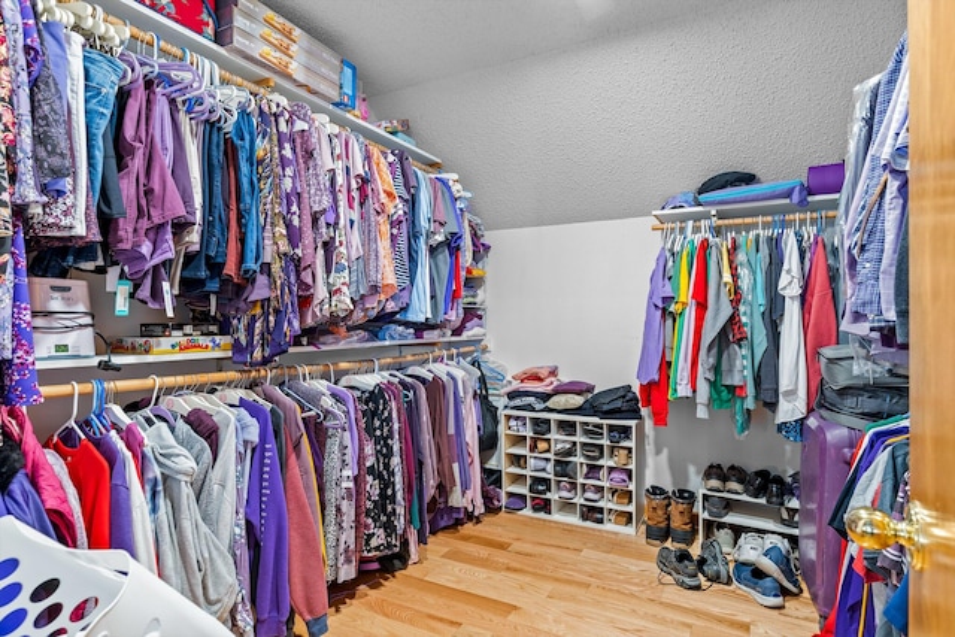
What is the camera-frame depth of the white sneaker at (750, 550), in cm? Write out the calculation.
Opposite edges: (748, 532), (748, 564)
True span across the view: about 14.8 cm
Apparent span = 564 - 532 = 32 px
Focal length: about 520 px
Depth = focal length * true span / apparent span = 520 * 14.8 / 32 = 240.5 cm
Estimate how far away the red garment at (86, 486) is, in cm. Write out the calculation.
Opposite edges: (58, 437), (101, 548)
True span across the view: about 31.8 cm
Apparent span = sqrt((101 - 58)^2 + (548 - 437)^2) = 119 px
Depth = focal length * true span / apparent span = 520 * 31.8 / 119 = 139.0 cm
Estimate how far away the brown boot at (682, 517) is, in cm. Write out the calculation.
Opposite edges: (682, 488), (682, 546)
True span across the view: about 30.3 cm
Apparent span = 546 - 488 = 58 px
Depth = focal length * true span / apparent span = 520 * 30.3 / 58 = 271.7 cm
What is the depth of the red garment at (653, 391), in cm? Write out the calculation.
Opposite edges: (662, 357), (662, 427)
True span across the view: about 38.3 cm
Apparent span = 427 - 357 = 70 px
Depth = focal length * true span / apparent span = 520 * 38.3 / 70 = 284.5 cm
